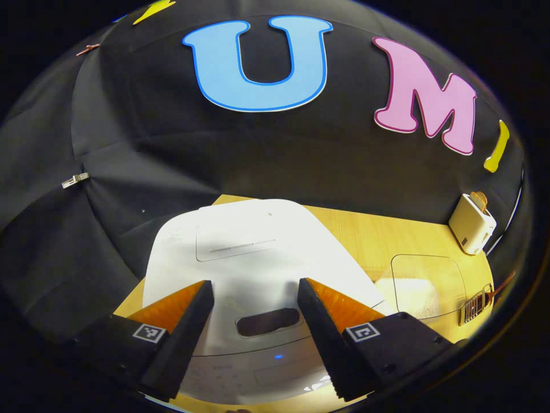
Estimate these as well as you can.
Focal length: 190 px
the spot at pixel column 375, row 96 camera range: 29 centimeters
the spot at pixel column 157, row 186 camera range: 57 centimeters
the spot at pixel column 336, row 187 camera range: 52 centimeters
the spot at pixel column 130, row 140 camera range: 44 centimeters
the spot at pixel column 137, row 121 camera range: 40 centimeters
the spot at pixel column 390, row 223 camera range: 56 centimeters
